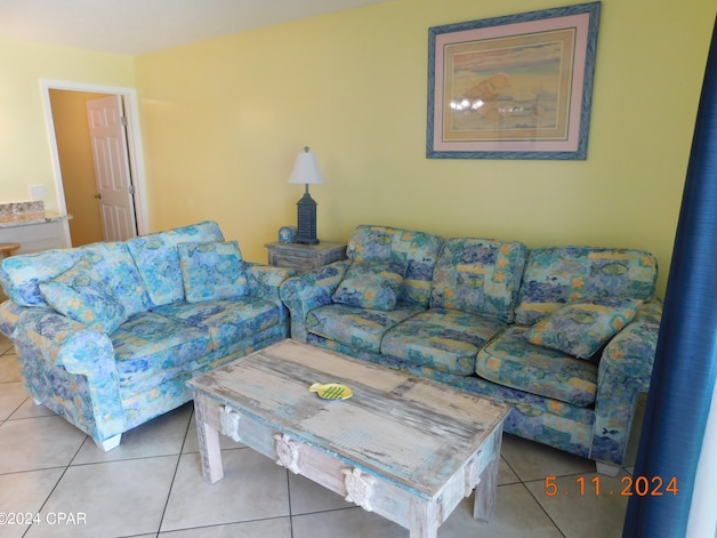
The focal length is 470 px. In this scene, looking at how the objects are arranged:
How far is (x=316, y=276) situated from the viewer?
3.03 meters

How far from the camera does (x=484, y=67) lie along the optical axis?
2.95 m

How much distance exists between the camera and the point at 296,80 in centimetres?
387

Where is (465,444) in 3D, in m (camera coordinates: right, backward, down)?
(0.34, -1.50, 0.56)

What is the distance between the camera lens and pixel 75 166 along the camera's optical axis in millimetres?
5917

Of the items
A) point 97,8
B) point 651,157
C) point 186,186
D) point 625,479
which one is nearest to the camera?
point 625,479

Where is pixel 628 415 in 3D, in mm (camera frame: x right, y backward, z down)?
(1106, -1922, 599)

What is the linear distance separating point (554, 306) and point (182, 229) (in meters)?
2.42

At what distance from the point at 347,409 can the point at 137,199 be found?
4.53 metres

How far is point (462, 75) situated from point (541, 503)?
2484mm

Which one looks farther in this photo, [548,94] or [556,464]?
[548,94]

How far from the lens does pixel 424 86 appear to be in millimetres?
3237

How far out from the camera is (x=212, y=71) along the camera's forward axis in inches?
173

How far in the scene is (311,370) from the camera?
203cm

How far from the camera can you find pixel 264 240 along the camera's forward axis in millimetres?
4401

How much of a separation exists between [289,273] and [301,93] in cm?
164

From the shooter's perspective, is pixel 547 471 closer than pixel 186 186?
Yes

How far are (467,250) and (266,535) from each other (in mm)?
1870

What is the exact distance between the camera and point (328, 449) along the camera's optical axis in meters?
1.51

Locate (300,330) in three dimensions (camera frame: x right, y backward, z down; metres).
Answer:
(-0.36, -2.95, 0.39)

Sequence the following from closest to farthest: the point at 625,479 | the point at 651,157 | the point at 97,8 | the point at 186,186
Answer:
the point at 625,479
the point at 651,157
the point at 97,8
the point at 186,186

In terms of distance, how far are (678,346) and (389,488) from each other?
89 cm
